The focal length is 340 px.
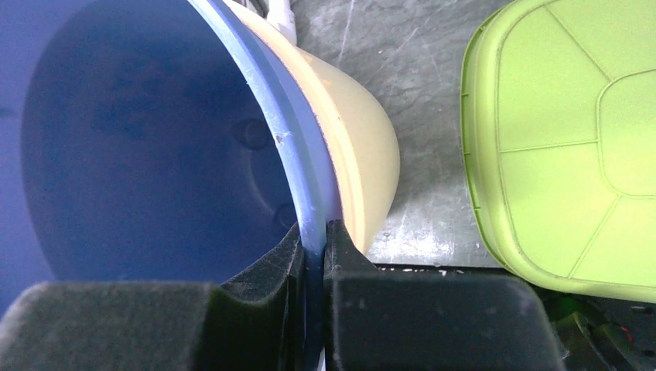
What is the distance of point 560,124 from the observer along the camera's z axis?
0.244 meters

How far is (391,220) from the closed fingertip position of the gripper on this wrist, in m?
0.265

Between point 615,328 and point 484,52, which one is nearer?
point 615,328

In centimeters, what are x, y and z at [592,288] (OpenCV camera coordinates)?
(19.4, 7.9, 25.0)

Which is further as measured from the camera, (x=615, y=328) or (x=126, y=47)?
(x=615, y=328)

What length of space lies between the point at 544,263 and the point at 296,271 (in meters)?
0.249

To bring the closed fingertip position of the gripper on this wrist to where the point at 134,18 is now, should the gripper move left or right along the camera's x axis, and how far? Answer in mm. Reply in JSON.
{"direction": "left", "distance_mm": 102}

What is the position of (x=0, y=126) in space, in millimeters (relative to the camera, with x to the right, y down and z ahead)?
(-202, -35, 201)

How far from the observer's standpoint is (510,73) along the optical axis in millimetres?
254

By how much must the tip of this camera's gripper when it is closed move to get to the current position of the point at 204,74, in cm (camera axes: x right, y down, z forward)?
(-8.6, -9.6, 8.8)

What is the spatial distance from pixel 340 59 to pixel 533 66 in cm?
22.0

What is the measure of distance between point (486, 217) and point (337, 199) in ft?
0.714

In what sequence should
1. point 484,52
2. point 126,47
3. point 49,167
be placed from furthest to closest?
point 484,52
point 49,167
point 126,47

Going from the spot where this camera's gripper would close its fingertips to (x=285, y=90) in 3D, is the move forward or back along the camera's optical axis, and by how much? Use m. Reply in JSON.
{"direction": "back", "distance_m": 0.039}

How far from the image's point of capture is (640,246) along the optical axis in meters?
0.233

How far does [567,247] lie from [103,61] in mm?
345

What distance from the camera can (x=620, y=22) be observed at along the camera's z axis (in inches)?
8.71

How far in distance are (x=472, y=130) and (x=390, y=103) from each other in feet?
0.375

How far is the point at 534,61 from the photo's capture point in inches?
9.68

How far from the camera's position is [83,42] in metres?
0.187

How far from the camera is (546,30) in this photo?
0.240 metres

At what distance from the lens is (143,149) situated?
0.256 meters

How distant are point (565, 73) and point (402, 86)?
0.166 meters

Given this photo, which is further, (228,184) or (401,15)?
(401,15)

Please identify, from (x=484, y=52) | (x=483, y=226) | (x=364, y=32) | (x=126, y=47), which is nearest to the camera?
(x=126, y=47)

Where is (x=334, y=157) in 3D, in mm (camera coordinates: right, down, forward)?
(0, -11, 134)

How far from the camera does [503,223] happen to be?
272mm
